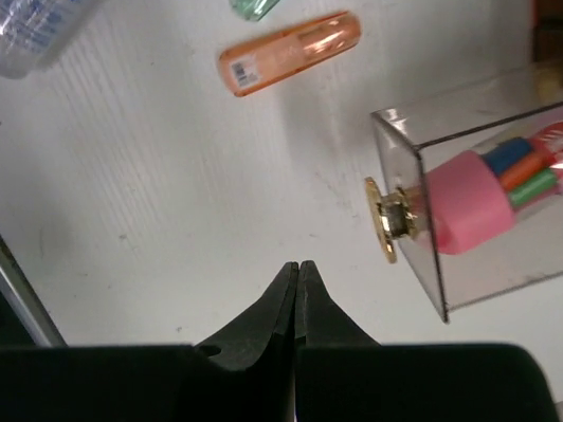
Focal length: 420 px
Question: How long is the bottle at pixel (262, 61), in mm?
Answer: 86

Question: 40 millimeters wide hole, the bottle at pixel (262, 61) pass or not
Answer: yes

